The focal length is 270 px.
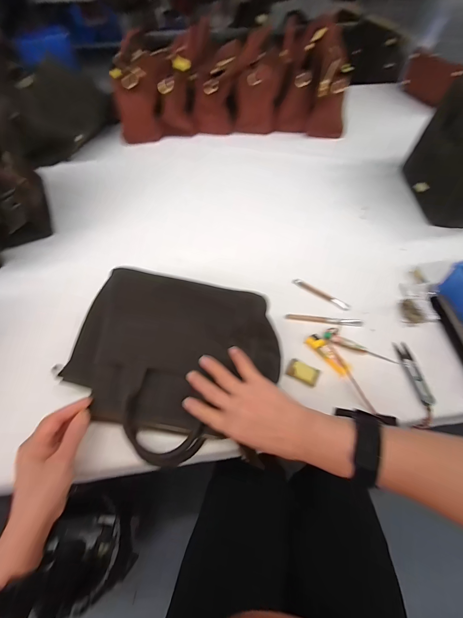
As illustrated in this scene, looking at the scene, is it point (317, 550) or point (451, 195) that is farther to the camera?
point (451, 195)

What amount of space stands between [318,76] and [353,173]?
27.0cm

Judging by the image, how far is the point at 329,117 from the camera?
2.607 ft

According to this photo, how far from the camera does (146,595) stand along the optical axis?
863 mm

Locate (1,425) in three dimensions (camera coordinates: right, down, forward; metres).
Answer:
(-0.401, 0.202, 0.470)

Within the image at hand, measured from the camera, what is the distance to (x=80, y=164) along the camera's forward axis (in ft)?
2.55

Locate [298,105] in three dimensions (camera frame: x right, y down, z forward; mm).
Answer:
(196, -591, 784)

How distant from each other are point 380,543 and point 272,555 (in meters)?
0.19

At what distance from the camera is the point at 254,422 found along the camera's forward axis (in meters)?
0.30

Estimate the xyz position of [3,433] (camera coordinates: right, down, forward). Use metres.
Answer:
(-0.394, 0.214, 0.467)

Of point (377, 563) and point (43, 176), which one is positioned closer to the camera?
point (377, 563)

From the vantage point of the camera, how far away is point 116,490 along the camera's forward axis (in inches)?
30.91

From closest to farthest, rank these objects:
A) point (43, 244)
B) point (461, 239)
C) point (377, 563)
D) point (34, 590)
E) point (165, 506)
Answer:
1. point (34, 590)
2. point (377, 563)
3. point (461, 239)
4. point (43, 244)
5. point (165, 506)

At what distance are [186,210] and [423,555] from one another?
0.95 m

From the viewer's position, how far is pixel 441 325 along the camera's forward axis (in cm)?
46.9

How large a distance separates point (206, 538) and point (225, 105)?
3.539ft

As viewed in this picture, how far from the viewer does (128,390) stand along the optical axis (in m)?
0.37

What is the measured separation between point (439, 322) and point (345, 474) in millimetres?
363

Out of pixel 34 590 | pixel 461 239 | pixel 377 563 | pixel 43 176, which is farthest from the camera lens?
pixel 43 176

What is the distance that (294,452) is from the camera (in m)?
0.28

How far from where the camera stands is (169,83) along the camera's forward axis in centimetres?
72.8

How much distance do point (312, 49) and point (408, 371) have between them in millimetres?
825

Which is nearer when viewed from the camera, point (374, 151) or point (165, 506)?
point (374, 151)
